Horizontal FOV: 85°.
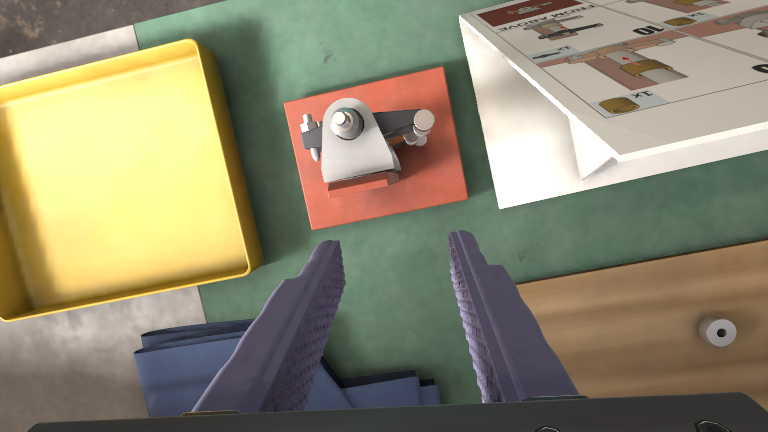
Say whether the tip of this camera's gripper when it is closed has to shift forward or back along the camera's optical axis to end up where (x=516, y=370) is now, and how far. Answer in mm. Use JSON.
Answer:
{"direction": "back", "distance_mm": 111}

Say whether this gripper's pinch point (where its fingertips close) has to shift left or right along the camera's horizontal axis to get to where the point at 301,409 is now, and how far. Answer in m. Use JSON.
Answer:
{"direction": "left", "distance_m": 0.030}

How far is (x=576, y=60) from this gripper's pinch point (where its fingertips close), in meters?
0.157

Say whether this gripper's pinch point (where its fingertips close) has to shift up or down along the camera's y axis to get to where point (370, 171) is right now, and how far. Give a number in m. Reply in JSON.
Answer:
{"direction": "up", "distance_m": 0.047}

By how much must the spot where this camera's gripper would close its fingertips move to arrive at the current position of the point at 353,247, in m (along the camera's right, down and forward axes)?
(-0.038, 0.012, 0.231)

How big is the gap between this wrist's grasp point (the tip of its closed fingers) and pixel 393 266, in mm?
232

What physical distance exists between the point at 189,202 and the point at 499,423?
17.25 inches

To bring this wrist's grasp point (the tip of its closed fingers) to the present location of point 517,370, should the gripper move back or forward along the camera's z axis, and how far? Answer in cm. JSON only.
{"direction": "back", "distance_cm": 11.1}

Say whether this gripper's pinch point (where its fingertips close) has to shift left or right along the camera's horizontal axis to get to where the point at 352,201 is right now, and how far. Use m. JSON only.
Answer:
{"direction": "left", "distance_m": 0.037}

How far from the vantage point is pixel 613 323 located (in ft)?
1.373

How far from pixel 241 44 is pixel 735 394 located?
458 mm

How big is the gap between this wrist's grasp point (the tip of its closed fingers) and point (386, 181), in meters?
0.045

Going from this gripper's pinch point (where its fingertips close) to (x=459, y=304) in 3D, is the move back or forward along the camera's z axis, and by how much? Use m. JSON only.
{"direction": "back", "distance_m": 0.037}

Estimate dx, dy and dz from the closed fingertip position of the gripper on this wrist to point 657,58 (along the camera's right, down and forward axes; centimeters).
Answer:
(13.7, -10.3, 1.1)

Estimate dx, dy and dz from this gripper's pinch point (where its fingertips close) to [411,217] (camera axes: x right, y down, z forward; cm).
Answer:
(2.2, -1.9, 22.4)

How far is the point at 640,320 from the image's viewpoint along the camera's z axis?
416 mm

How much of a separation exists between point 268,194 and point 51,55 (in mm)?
272

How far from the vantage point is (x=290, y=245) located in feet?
1.453

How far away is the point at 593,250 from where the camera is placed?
422mm

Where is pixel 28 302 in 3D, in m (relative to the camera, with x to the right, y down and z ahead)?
(-0.392, 0.095, 0.462)
